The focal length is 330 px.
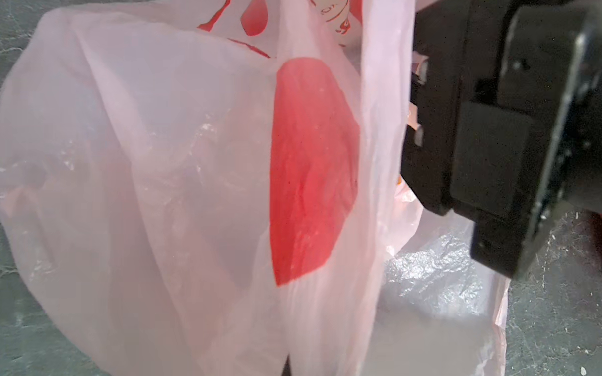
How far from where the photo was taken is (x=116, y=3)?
7.78 inches

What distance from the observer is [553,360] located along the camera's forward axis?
0.951 ft

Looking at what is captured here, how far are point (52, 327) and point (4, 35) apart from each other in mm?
141

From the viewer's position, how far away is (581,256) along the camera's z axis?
32.7 cm

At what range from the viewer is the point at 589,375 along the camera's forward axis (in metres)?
0.305

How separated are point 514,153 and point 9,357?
0.216 m

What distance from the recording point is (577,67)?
0.059 m

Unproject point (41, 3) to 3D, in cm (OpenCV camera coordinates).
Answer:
(-14.3, -9.5, 18.4)

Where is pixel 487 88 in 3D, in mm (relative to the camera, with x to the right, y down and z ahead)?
(47, -23, 80)

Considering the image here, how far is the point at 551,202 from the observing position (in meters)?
0.083

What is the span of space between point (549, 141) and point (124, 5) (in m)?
0.225

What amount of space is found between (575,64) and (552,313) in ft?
1.063

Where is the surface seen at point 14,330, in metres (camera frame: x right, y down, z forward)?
(-0.132, 0.061, 0.164)

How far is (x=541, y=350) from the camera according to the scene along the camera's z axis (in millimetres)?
286

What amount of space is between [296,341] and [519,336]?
28.5cm

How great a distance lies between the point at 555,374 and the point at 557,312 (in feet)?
0.160

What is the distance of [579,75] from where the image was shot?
0.202 feet

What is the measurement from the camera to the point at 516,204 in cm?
7.9
